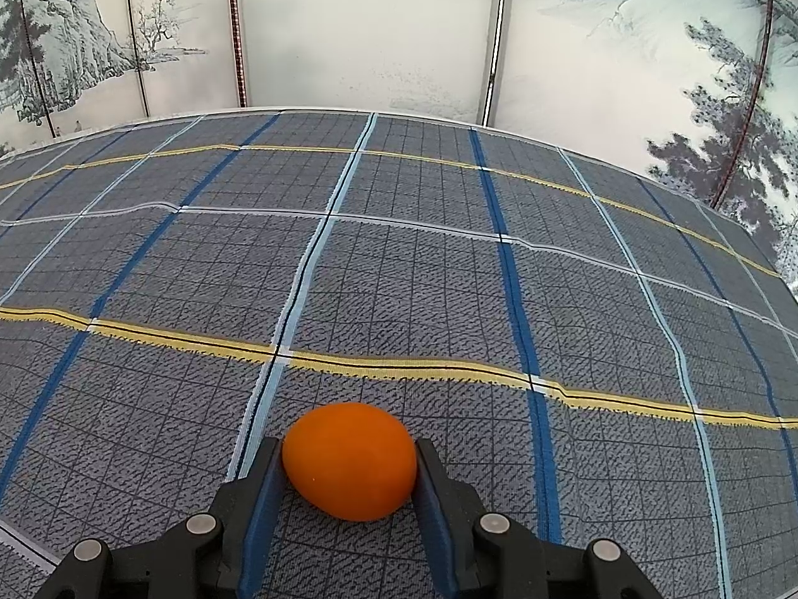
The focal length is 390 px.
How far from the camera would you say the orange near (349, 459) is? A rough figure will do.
10 cm.

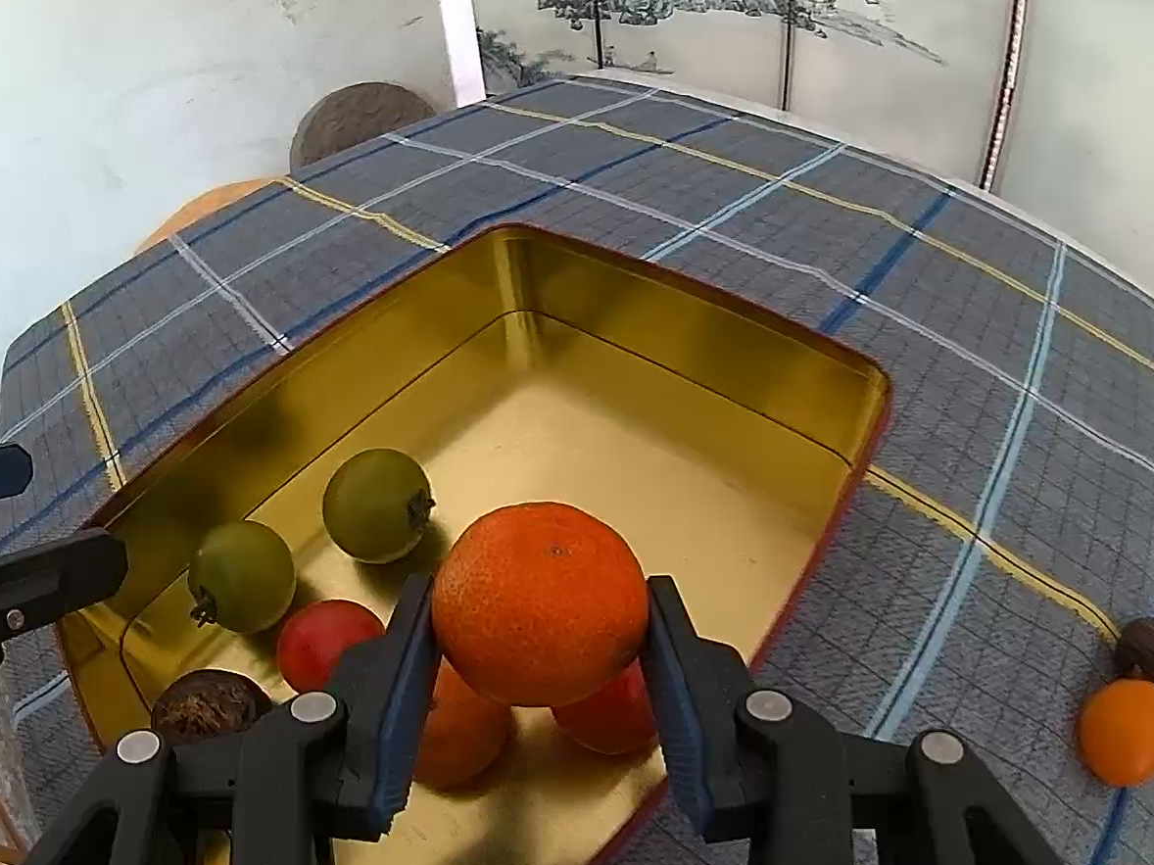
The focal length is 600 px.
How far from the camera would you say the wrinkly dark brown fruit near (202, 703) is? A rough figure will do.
14 cm.

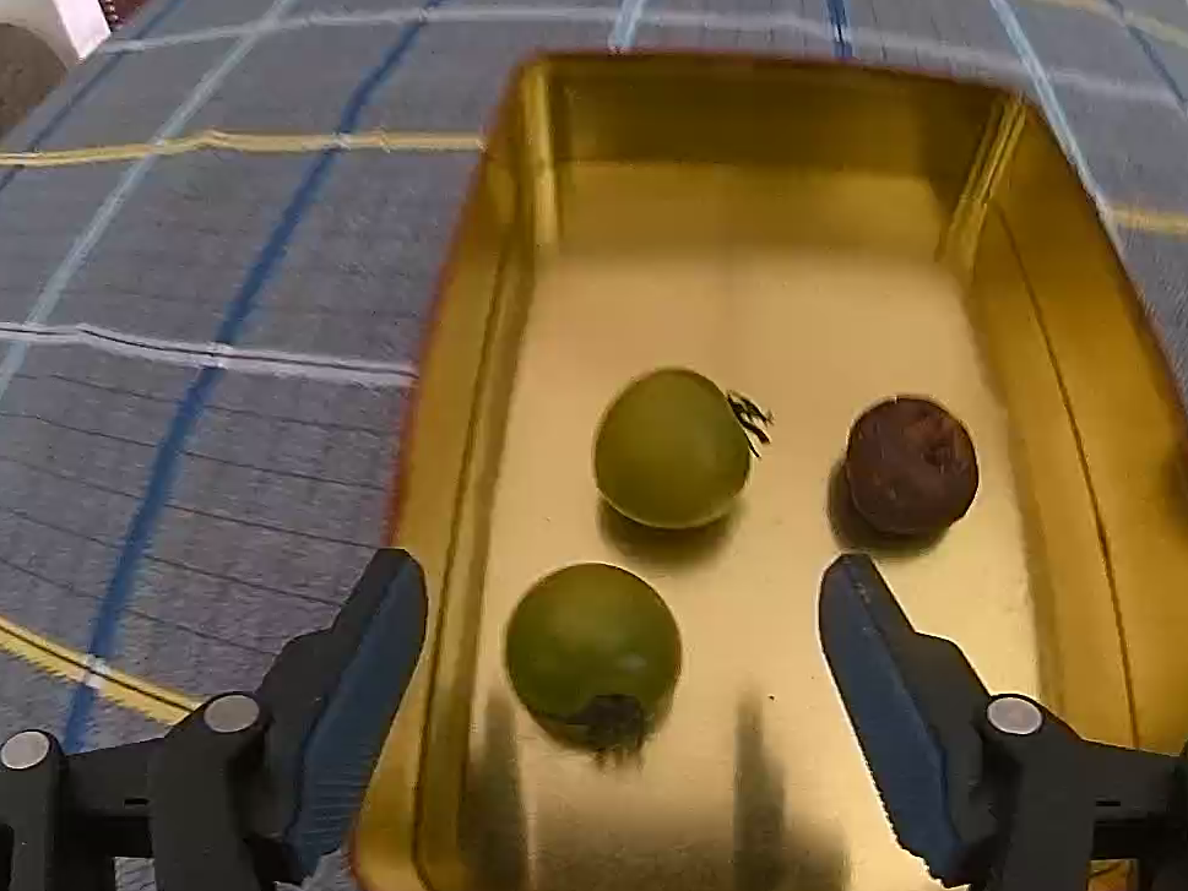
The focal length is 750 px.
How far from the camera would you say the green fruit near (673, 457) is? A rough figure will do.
16 cm.

